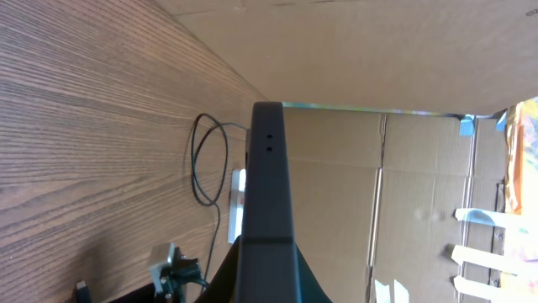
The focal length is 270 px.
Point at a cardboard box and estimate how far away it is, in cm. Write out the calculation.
Position in the image: (374, 236)
Opposite edges: (387, 284), (396, 114)
Span in the image = √((396 - 387)² + (284 - 114)²) = 170 px
Physical span ≈ 65.7 cm
Distance from the camera = focal length × physical span / span in the image = 270 × 65.7 / 170 = 104.3 cm
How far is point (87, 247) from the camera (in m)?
0.322
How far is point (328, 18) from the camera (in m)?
0.424
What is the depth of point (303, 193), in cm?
113.0
